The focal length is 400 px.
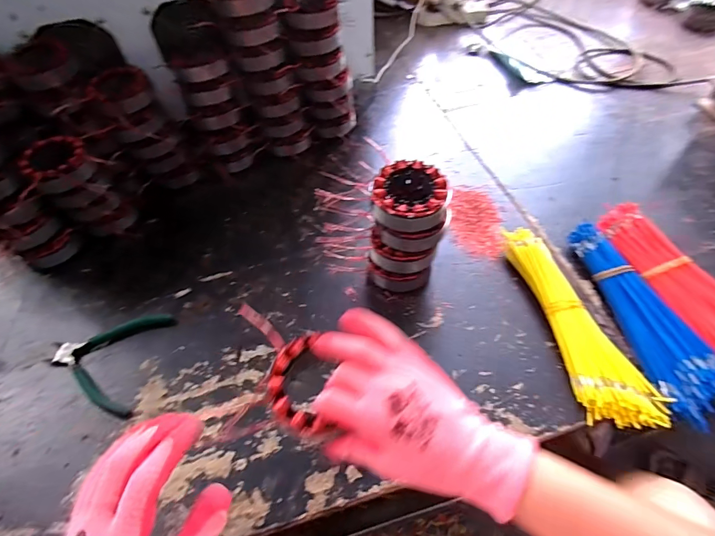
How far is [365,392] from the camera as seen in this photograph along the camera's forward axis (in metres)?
0.293

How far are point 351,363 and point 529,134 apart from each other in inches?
25.13

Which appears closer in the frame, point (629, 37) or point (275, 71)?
point (275, 71)

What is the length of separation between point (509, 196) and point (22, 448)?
0.713 meters

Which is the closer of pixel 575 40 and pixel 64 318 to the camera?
pixel 64 318

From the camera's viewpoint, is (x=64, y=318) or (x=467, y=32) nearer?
(x=64, y=318)

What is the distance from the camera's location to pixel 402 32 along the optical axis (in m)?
1.058

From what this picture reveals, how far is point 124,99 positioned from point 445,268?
19.51 inches

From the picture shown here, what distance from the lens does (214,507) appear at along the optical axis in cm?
26.0

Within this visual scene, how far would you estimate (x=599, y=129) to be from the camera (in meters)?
0.759

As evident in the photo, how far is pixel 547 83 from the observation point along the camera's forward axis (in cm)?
83.3

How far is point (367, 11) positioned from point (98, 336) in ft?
2.179

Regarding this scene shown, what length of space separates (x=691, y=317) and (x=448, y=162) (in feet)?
1.323

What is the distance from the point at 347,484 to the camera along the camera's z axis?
0.401 meters

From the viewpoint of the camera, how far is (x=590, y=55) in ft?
2.909

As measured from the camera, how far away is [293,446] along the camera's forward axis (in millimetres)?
423

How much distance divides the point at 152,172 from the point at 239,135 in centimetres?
15.8

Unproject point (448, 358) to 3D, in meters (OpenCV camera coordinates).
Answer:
(0.107, 0.108, 0.480)

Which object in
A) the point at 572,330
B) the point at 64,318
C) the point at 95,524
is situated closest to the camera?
the point at 95,524

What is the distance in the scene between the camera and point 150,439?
26.7cm

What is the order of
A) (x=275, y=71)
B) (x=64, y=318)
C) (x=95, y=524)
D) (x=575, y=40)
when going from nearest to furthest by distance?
1. (x=95, y=524)
2. (x=64, y=318)
3. (x=275, y=71)
4. (x=575, y=40)

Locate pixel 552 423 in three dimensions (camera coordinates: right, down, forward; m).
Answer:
(0.204, 0.163, 0.425)

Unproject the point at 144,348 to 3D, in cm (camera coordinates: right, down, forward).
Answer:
(-27.2, 10.3, 51.1)
